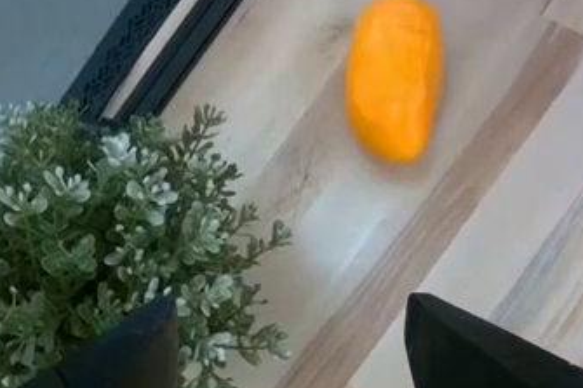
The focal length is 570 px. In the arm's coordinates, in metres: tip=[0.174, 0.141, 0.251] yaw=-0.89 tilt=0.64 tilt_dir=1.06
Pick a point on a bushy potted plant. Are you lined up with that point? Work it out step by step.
Bushy potted plant: pixel (77, 220)
Going straight down, the gripper lands at: (366, 349)
Error right in the picture ≈ -0.098 m
Error up in the picture ≈ 0.046 m
Picture right, in the arm's axes = (cos(yaw), sin(yaw)) = (cos(-0.89), sin(-0.89)) = (0.629, -0.777)
Picture up, in the arm's axes = (-sin(yaw), cos(yaw)) = (0.777, 0.629)
Move = error right · picture right + error up · picture up = -0.098 · (0.629, -0.777) + 0.046 · (0.777, 0.629) = (-0.026, 0.105) m
Target = tip + move = (0.174, 0.141) + (-0.026, 0.105) = (0.148, 0.246) m
Distance to move = √((-0.026)² + 0.105²) = 0.108 m
Lined up (within 0.02 m)? 0.108 ≥ 0.02, so no
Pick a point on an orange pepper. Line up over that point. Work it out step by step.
Orange pepper: pixel (394, 72)
Going straight down, the gripper lands at: (366, 349)
Error right in the picture ≈ 0.028 m
Error up in the picture ≈ 0.161 m
Picture right, in the arm's axes = (cos(yaw), sin(yaw)) = (cos(-0.89), sin(-0.89)) = (0.629, -0.777)
Picture up, in the arm's axes = (-sin(yaw), cos(yaw)) = (0.777, 0.629)
Move = error right · picture right + error up · picture up = 0.028 · (0.629, -0.777) + 0.161 · (0.777, 0.629) = (0.143, 0.080) m
Target = tip + move = (0.174, 0.141) + (0.143, 0.080) = (0.317, 0.221) m
Distance to move = √(0.143² + 0.080²) = 0.164 m
Lined up before moving (within 0.02 m)? 0.164 ≥ 0.02, so no
